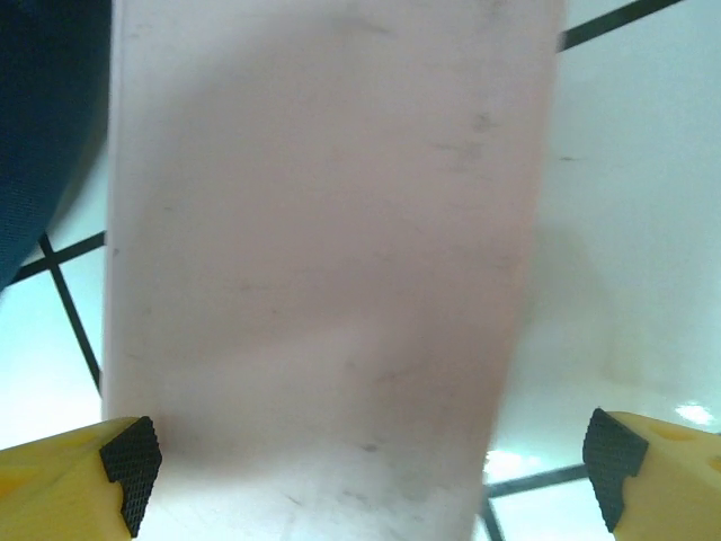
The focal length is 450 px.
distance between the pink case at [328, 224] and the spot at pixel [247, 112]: 0.027 m
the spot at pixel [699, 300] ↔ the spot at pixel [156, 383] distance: 0.124 m
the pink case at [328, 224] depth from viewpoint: 0.085 m
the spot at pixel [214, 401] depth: 0.094 m
